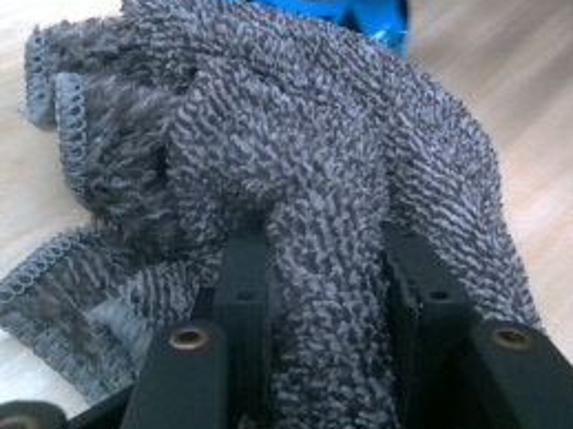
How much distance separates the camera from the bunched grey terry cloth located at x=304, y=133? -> 0.093m
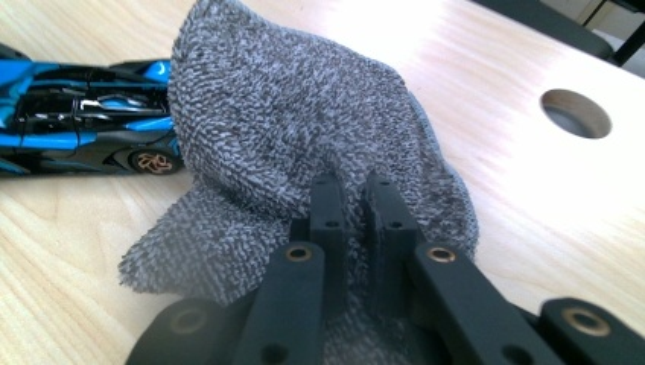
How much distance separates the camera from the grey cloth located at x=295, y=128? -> 0.129m
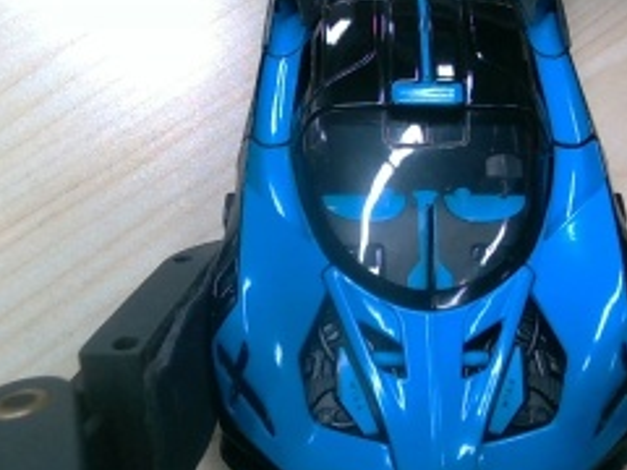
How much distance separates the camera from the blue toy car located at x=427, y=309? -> 0.071m
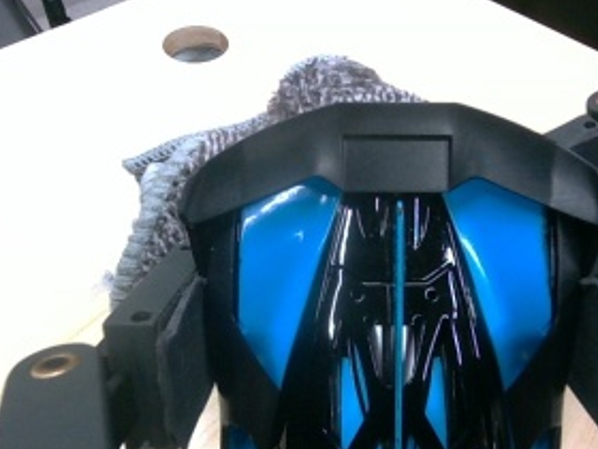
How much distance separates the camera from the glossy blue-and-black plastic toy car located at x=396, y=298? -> 0.071m
